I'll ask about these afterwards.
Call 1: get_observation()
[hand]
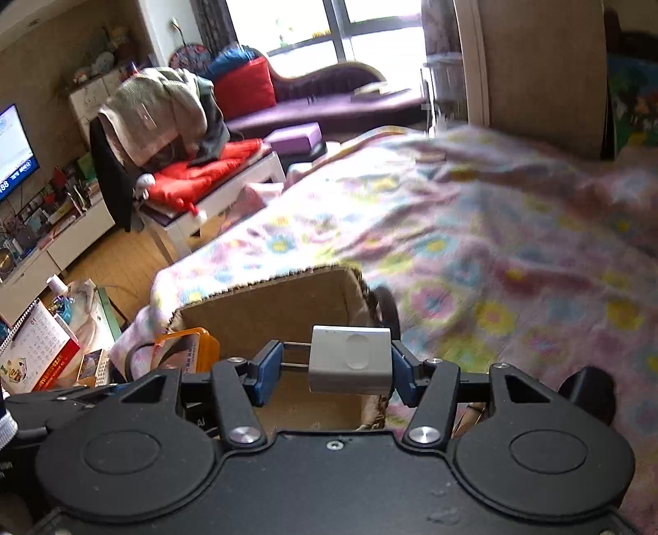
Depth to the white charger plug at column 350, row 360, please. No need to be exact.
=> Approximately 12 cm.
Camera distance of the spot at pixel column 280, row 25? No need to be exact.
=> Approximately 172 cm.
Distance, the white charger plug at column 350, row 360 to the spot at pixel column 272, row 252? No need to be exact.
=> Approximately 48 cm.
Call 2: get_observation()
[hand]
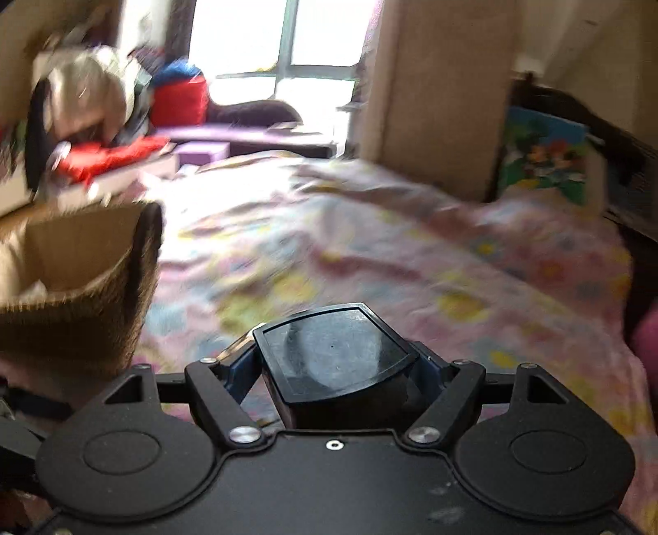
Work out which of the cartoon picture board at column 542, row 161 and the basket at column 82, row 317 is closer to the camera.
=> The basket.
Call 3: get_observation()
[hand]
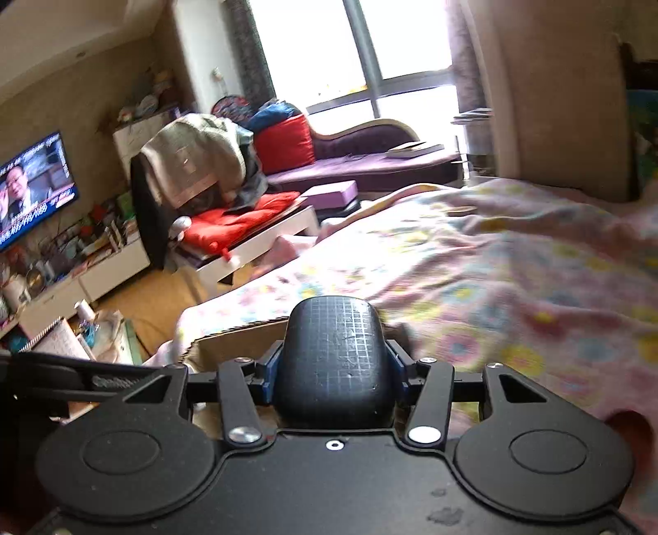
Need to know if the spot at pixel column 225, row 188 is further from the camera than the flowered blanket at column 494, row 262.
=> Yep.
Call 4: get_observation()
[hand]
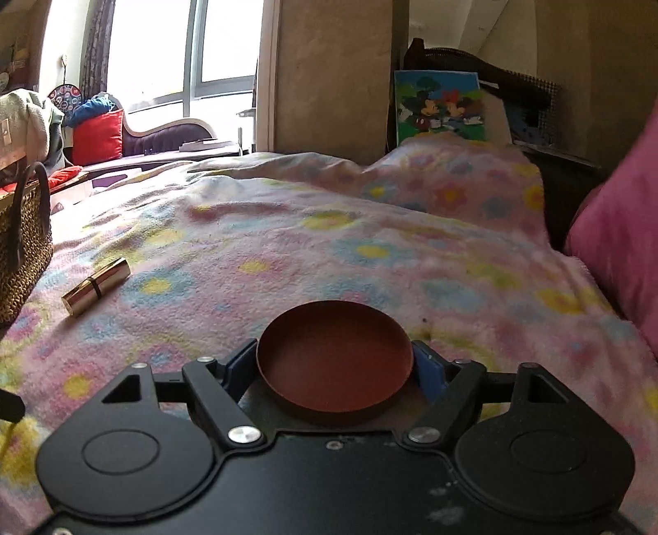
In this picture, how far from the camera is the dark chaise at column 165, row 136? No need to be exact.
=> Approximately 164 cm.
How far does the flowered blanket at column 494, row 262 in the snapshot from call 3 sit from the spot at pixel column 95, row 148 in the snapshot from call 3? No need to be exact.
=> Approximately 310 cm.
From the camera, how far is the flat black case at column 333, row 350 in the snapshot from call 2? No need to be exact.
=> Approximately 11 cm.
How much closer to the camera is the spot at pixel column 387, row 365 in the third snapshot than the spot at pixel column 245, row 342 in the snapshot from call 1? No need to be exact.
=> 25 cm.
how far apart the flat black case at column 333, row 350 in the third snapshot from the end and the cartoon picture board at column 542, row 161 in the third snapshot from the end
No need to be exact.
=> Approximately 83 cm.
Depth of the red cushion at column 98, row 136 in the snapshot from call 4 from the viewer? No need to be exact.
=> Approximately 147 cm.
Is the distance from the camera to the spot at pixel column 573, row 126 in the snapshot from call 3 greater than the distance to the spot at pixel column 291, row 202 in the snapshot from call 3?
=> Nope.
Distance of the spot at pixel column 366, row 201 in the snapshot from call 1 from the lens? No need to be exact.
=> Approximately 61 cm.
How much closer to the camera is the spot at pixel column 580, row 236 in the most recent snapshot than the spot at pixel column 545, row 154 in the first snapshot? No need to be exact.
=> 21 cm.
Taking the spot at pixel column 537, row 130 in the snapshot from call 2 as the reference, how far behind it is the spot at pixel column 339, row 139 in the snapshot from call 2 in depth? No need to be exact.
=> Approximately 62 cm.
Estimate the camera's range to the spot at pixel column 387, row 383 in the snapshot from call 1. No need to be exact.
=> Approximately 11 cm.
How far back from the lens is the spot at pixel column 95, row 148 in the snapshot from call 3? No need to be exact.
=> Approximately 198 cm.
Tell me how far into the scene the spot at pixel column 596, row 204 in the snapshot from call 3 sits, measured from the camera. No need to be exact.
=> Approximately 52 cm.
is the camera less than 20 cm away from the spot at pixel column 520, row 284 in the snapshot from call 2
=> Nope.
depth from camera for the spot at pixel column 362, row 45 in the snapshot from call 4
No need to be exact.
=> Approximately 67 cm.
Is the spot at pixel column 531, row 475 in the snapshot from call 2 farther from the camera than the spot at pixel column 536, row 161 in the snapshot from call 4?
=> Nope.
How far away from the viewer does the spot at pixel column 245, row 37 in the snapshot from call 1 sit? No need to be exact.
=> Approximately 181 cm.
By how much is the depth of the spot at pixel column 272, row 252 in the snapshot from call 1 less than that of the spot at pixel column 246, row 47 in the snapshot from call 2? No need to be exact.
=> 121 cm.
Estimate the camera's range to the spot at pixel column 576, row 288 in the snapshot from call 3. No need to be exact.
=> Approximately 34 cm.
